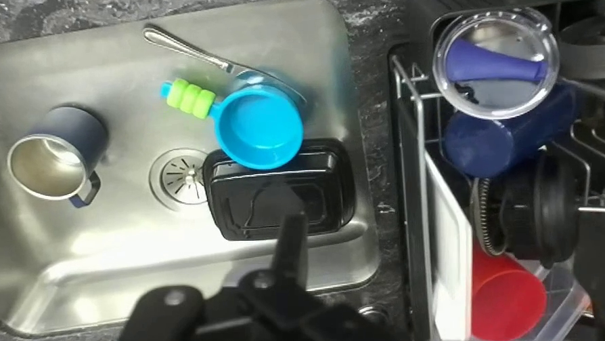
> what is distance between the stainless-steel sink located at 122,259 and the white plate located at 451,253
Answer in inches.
Around 23.3 inches.
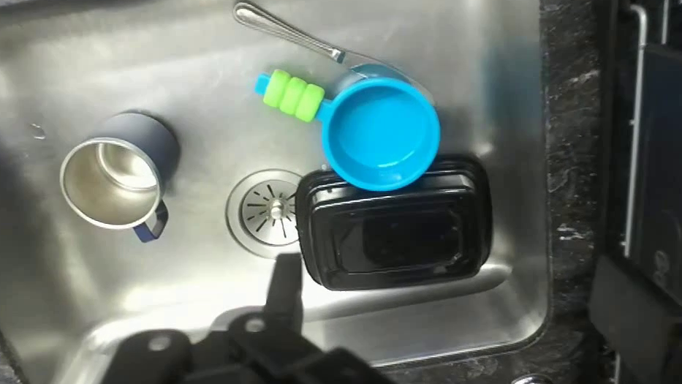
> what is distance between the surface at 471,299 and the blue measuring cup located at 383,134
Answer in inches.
Around 8.7 inches.
